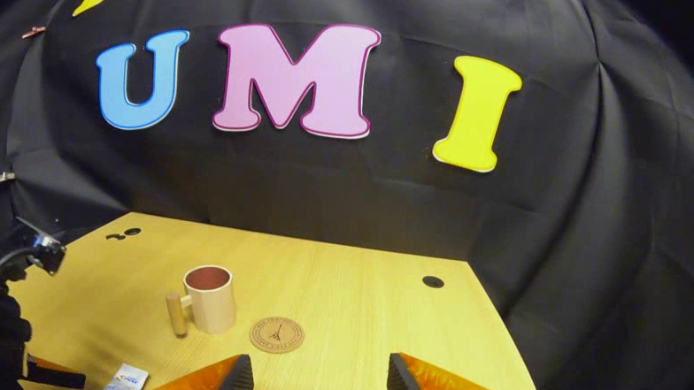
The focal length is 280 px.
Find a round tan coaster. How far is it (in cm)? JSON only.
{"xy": [277, 332], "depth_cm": 42.2}
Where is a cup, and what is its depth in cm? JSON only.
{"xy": [206, 299], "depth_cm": 38.3}
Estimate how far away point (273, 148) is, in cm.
63.4
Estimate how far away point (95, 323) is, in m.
0.392
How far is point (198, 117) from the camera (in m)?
0.608
